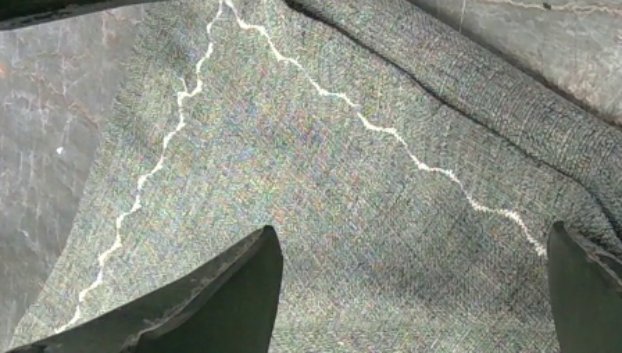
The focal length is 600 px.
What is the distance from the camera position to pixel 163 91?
25.9 cm

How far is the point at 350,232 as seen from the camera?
20.1 cm

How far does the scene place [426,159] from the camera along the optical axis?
176mm

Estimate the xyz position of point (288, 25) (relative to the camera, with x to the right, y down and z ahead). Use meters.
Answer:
(-0.007, -0.050, 0.204)

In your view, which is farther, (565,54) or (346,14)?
(346,14)

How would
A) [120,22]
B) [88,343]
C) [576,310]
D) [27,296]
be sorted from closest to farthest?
[88,343] < [576,310] < [120,22] < [27,296]

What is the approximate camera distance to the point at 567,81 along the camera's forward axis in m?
0.150

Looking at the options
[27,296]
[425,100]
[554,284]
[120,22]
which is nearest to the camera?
[554,284]

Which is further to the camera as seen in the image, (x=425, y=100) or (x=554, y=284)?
(x=425, y=100)

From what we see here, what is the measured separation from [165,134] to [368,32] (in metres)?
0.112

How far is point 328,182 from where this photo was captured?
206mm

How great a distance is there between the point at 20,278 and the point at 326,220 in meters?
0.256

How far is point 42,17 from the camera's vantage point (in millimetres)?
207

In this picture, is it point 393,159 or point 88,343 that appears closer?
point 88,343

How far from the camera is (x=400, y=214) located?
186 millimetres

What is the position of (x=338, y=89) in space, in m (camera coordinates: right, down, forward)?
(0.010, -0.028, 0.196)

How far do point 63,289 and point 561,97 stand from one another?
24.7 cm

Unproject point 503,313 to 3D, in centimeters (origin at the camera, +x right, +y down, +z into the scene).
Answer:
(5.6, 4.0, 16.7)

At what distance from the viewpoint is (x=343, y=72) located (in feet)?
0.630

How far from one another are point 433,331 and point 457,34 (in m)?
0.091

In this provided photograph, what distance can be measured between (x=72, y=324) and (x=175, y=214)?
8.7 centimetres

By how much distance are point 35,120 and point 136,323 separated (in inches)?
11.96

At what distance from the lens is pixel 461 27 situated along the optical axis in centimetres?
17.1
